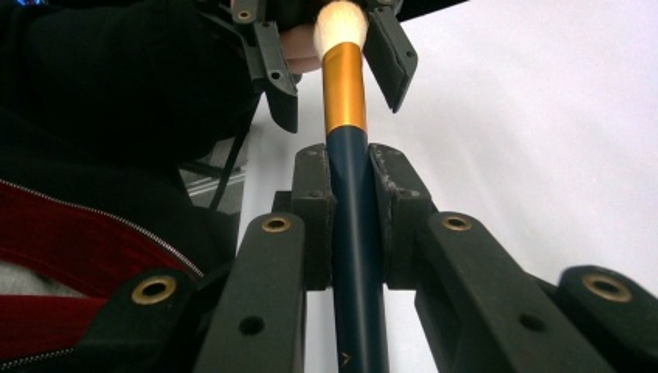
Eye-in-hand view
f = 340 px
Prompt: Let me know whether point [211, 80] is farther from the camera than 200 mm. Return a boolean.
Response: True

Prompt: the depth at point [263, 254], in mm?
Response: 64 mm

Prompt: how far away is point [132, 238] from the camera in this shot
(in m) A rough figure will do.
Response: 0.28 m

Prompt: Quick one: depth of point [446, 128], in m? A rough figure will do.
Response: 0.30 m

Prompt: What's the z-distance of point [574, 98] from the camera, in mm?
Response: 276 mm

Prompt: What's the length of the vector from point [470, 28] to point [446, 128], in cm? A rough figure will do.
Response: 18 cm

